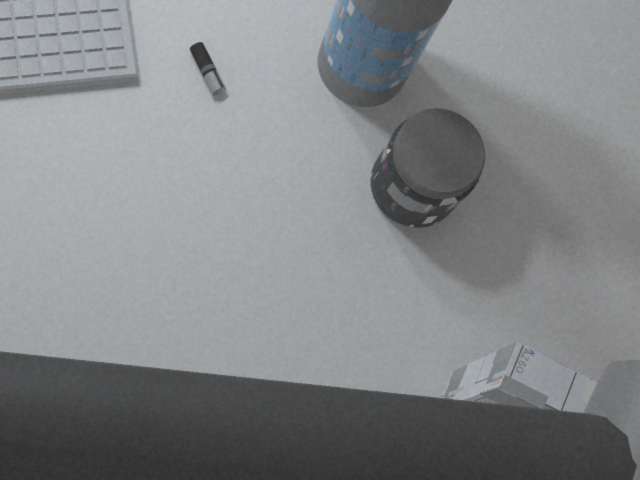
<question>From where this photo was taken, how far away is the battery seen at column 207, row 68 in centimeters?</question>
<answer>91 cm.</answer>
<question>What's the distance to the jar seen at column 427, row 167 from the camera position in centimeters?</question>
<answer>83 cm.</answer>
<question>Using depth, how far is the spot at pixel column 285, row 384 from the jar seen at column 427, row 167 in centimeters?</question>
<answer>46 cm.</answer>
<question>Looking at this photo, what's the depth of the spot at pixel column 443, row 387 in centimeters?</question>
<answer>88 cm.</answer>
<question>How far does the spot at pixel column 482, row 330 lie from the point of view of this shot in centimeters?</question>
<answer>90 cm.</answer>
<question>How far from the camera would you say the spot at pixel column 434, row 86 is in centimeters?</question>
<answer>96 cm.</answer>
<question>Checking: how far is the spot at pixel column 98, row 64 from my camera right now in centimeters?</question>
<answer>89 cm.</answer>
<question>Depth estimate for the spot at pixel column 285, row 384, please. Report lengths in centimeters.</question>
<answer>40 cm.</answer>
